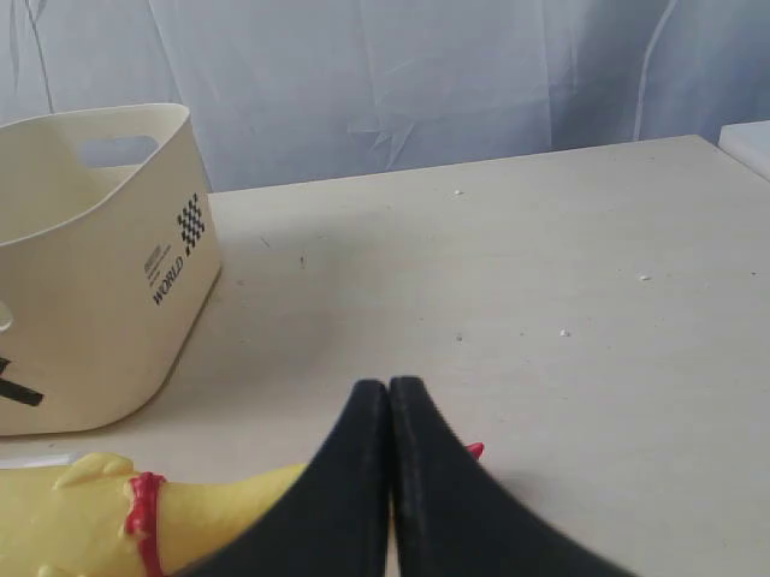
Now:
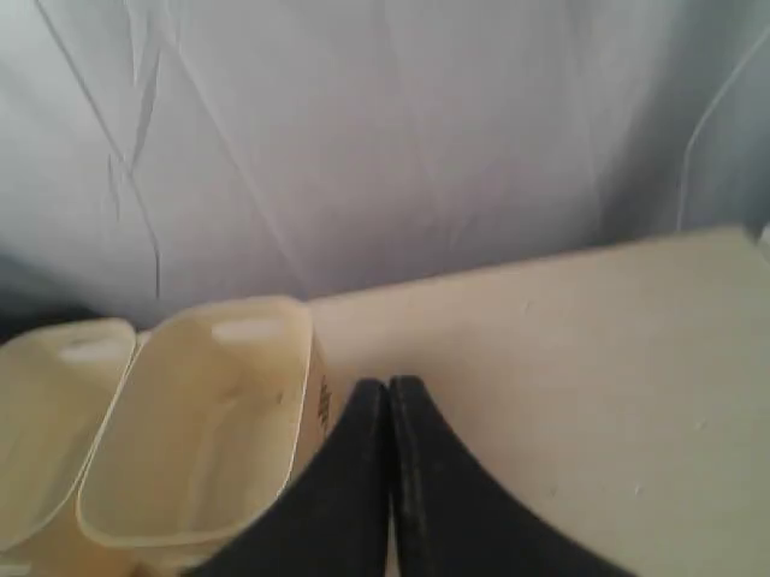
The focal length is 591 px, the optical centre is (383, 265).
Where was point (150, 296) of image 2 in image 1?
hidden
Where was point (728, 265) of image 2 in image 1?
[688, 157]
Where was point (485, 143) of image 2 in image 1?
[432, 26]
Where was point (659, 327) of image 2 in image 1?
[612, 199]
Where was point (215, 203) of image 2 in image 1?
[127, 78]
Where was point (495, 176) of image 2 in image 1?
[441, 71]
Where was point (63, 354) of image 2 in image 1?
out of view
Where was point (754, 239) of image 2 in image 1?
[716, 141]
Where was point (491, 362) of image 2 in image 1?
[418, 225]
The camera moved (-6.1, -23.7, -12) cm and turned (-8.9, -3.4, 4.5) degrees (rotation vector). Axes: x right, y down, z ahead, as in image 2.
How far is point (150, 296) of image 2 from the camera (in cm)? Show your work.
Same point in image 1: hidden, so can't triangulate
Depth by eye: about 97.7 cm
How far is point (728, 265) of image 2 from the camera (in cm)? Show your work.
Same point in image 1: (688, 157)
Lens distortion: small
With the camera's turn undone = (688, 157) rotated by (8.9, 3.4, -4.5) degrees = (735, 26)
Disparity in y = 26 - 265 = -239 px
Pixels from centre = 26 - 265 = -239 px
Depth = (focal length * move down - pixels from centre * move ahead) / disparity = (591 * (-23.7) - (-239) * (-12)) / (-239) = (-14006.7 - 2868) / (-239) = -16874.7 / (-239) = 70.6 cm
